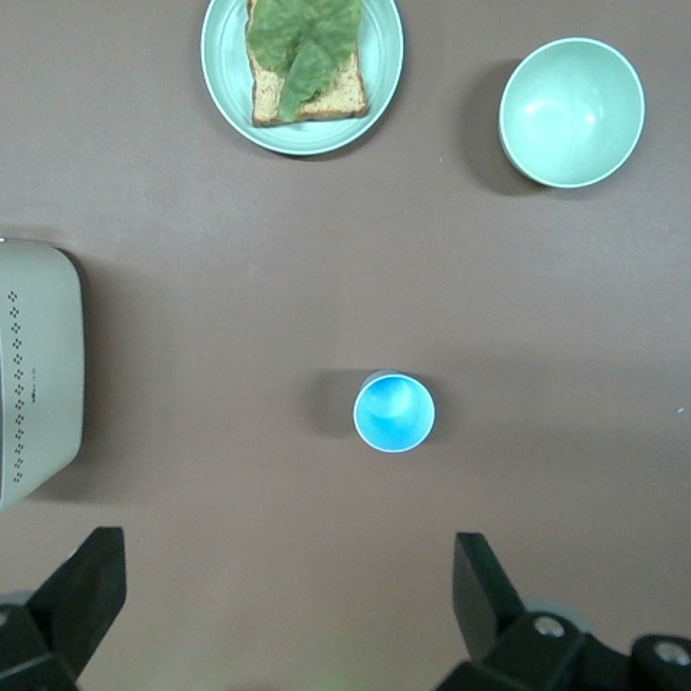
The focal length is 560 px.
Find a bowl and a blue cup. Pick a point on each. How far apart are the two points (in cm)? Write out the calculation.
Bowl: at (572, 104), depth ≈ 55.9 cm
Blue cup: at (393, 411), depth ≈ 60.2 cm
Difference across the image ≈ 36.0 cm
Depth difference = 60.2 - 55.9 = 4.3 cm
Distance = sqrt(difference across the image^2 + depth difference^2) = sqrt(36.0^2 + 4.3^2) = 36.3 cm
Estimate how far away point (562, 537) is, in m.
0.640
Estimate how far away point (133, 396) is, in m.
0.624
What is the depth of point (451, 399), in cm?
61.9
